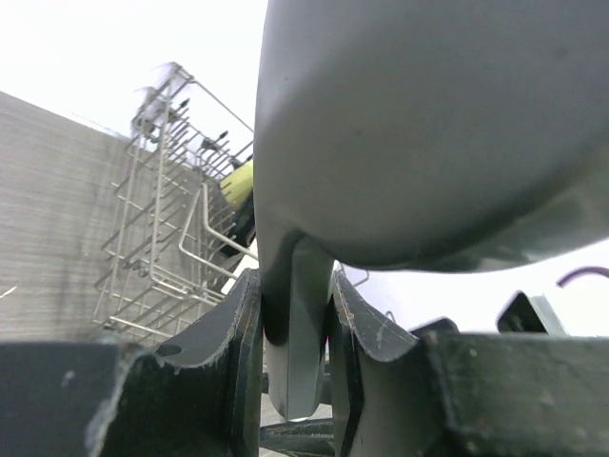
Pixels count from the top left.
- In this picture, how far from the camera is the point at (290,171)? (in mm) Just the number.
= 92
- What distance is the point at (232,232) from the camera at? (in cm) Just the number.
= 65.9
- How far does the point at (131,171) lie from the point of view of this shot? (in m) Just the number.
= 0.652
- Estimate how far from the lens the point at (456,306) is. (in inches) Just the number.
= 31.7
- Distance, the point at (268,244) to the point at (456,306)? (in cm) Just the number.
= 79.0
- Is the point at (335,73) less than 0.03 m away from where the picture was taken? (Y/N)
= N
